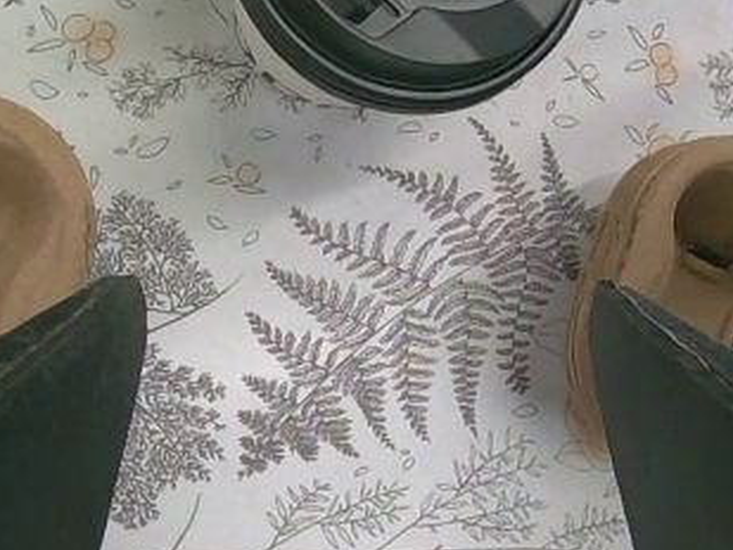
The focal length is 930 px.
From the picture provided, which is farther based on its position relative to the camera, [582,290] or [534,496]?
[534,496]

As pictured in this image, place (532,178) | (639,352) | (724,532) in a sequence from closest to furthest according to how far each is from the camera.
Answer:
(724,532)
(639,352)
(532,178)

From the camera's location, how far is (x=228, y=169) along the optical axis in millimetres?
308

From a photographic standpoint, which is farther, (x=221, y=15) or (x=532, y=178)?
(x=532, y=178)

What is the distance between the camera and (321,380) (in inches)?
12.55

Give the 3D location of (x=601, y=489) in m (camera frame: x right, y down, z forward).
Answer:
(0.086, 0.078, 0.346)

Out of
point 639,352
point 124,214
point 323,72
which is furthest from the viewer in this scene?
point 124,214

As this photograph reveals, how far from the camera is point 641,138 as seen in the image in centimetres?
34.5

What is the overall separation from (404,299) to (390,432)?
1.80 inches

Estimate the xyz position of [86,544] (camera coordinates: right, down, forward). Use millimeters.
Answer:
(-37, 36, 128)

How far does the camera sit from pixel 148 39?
0.983 feet

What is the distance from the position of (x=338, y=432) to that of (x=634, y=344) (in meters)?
0.20

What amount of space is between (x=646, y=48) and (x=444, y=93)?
168 millimetres

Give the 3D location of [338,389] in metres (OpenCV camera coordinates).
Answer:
(-0.009, 0.038, 0.320)

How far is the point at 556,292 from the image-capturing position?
1.112 ft

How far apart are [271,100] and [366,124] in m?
0.03

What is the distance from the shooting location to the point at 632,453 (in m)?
0.13

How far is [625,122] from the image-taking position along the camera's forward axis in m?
0.34

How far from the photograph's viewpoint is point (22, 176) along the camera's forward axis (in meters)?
0.26

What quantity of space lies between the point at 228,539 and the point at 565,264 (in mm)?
150

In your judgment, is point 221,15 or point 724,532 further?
point 221,15

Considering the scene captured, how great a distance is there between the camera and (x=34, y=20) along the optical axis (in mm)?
291

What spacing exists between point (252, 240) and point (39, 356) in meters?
0.20
